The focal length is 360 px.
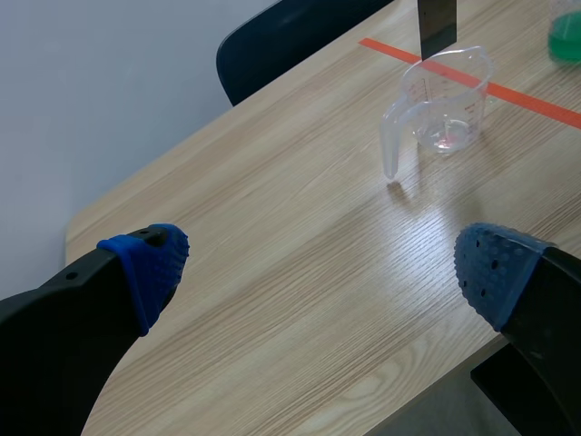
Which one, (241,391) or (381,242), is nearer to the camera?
(241,391)

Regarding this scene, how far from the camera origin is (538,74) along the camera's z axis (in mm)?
443

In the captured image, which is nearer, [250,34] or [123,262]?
[123,262]

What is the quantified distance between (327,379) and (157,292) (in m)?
0.26

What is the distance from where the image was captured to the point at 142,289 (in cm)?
9.4

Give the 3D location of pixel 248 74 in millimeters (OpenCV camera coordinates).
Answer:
(-95, -316, 746)

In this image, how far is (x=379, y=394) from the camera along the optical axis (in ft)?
0.96

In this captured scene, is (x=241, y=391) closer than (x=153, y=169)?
Yes

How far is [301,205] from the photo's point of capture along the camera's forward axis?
1.517 feet

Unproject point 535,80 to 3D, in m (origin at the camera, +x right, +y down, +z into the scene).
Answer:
(0.301, -0.180, 0.439)

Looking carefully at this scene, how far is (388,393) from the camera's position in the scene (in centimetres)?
29.0

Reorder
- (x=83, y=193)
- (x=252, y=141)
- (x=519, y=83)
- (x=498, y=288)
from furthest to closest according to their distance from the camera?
1. (x=83, y=193)
2. (x=252, y=141)
3. (x=519, y=83)
4. (x=498, y=288)

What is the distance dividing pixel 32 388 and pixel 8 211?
0.66 m

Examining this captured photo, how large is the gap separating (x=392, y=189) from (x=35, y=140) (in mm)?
625

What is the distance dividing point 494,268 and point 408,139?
0.40 m

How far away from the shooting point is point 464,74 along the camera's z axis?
0.40 meters

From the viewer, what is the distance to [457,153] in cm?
41.7

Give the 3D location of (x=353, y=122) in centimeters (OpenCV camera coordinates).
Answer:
(8.9, -15.2, 52.6)

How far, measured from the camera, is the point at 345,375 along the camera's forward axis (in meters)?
0.31

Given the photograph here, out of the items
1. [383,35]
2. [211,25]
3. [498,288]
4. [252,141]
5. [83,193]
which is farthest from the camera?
[211,25]

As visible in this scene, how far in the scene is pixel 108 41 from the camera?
2.611 ft

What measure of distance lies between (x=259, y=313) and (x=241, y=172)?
25.3cm

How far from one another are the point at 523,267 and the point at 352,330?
271 millimetres
